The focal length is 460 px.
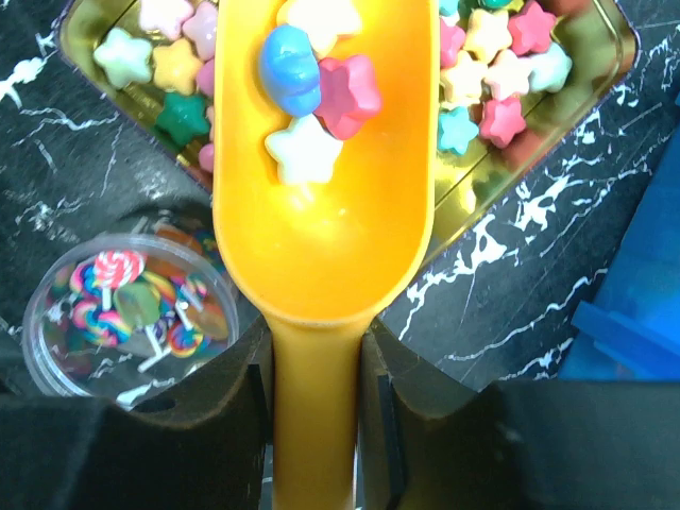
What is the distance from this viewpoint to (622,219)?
279 mm

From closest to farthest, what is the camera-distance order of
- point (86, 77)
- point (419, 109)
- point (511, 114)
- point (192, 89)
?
point (419, 109) < point (86, 77) < point (192, 89) < point (511, 114)

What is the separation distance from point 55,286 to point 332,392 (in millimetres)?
132

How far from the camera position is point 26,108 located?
0.676 ft

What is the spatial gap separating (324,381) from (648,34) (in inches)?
10.37

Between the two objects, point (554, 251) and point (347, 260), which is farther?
point (554, 251)

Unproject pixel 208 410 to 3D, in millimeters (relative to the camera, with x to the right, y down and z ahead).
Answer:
(-20, 24, 69)

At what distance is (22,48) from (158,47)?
0.06m

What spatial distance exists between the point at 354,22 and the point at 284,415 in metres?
0.11

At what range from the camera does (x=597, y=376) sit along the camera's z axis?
0.881ft

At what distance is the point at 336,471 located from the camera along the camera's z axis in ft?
0.40

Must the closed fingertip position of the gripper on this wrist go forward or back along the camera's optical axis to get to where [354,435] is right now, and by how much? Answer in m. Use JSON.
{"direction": "back", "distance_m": 0.026}

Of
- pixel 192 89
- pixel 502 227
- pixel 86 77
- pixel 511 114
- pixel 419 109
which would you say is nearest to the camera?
pixel 419 109

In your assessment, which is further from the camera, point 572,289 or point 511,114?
point 572,289

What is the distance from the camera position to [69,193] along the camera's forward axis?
0.719 ft

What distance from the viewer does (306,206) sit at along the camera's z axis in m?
0.14

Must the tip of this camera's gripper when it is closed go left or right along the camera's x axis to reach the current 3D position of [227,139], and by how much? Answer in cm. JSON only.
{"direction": "left", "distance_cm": 2.3}

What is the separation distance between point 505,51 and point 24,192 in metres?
0.24

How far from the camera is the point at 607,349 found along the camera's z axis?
25.2cm

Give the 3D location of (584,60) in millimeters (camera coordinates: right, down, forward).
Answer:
(116, -93, 222)

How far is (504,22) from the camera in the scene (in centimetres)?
21.6

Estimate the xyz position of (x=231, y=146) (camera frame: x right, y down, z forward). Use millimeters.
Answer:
(-30, -30, 125)

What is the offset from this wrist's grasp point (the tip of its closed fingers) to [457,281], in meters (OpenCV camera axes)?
(0.075, -0.005, 0.121)

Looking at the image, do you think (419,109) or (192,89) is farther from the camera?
(192,89)

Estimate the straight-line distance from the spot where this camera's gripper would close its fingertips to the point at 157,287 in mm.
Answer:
97

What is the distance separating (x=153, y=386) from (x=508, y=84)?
0.799ft

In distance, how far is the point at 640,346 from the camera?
0.23 metres
